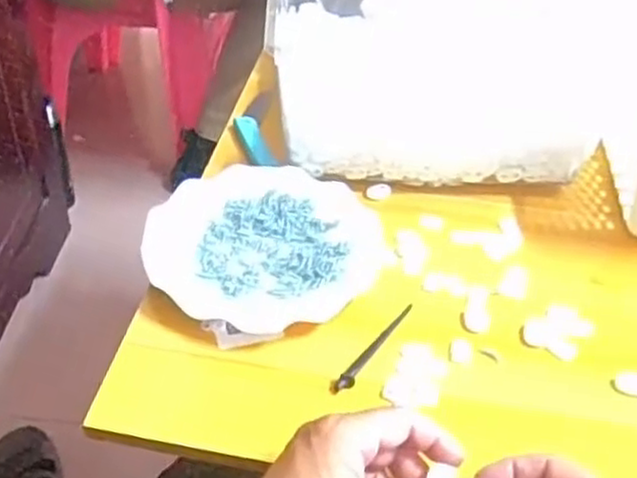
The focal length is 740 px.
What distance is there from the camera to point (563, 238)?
2.118 ft

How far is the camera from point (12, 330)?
109.1 cm

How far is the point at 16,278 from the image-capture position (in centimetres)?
111.1

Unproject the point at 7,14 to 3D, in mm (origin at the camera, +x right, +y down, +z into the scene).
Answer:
(-433, -312, 1010)

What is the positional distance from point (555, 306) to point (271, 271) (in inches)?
8.48

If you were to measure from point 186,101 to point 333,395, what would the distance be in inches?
39.31

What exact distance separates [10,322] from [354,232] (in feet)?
2.320

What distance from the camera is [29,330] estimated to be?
110.3cm

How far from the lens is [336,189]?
0.634m

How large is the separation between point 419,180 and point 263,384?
258 millimetres

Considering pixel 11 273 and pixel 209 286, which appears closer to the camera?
pixel 209 286

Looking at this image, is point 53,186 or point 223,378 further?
point 53,186

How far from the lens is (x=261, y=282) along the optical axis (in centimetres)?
57.2

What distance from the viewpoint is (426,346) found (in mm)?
541

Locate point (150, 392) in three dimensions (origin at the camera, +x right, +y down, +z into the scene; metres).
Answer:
(-0.114, 0.104, 0.497)

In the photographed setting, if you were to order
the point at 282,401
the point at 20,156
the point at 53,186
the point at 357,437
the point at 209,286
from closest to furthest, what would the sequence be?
1. the point at 357,437
2. the point at 282,401
3. the point at 209,286
4. the point at 20,156
5. the point at 53,186

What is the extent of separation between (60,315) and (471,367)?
78.8 centimetres

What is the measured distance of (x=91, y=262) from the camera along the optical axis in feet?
4.389

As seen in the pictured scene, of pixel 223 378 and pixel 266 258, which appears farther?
pixel 266 258

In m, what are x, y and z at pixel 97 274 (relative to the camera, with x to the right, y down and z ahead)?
(-0.390, 0.063, 1.291)

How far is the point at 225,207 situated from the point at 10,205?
0.577 metres

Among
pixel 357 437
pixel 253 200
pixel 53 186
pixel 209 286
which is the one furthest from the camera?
pixel 53 186

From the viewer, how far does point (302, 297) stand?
56.0 cm
